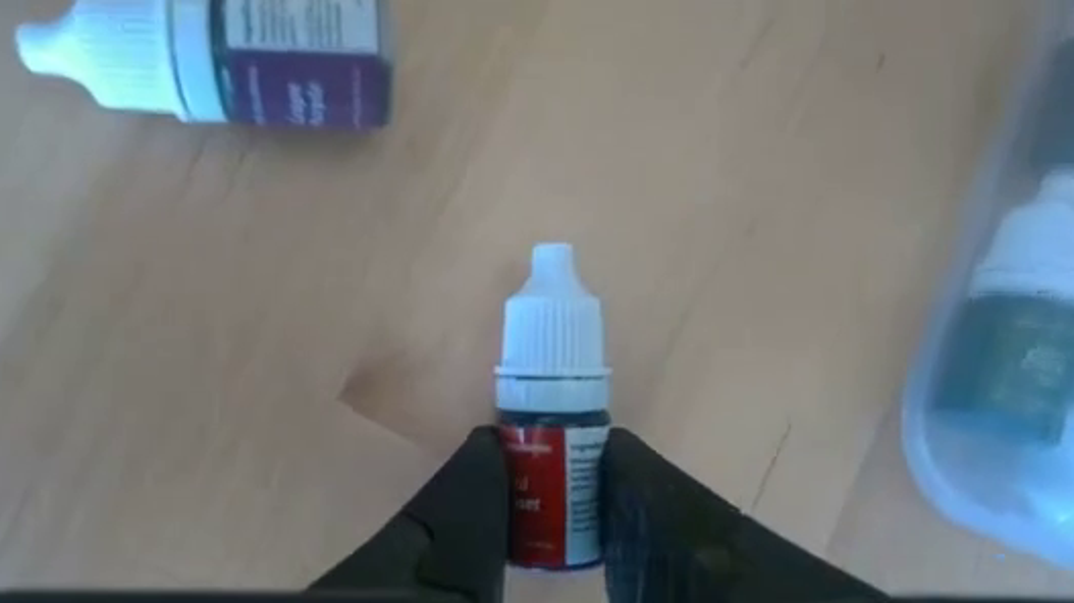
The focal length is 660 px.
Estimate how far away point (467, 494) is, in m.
0.081
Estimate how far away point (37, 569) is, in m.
0.095
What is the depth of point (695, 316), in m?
0.118
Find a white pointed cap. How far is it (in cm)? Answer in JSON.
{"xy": [100, 47], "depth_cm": 8.3}
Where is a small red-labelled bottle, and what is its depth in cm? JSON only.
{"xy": [553, 375], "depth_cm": 9.6}
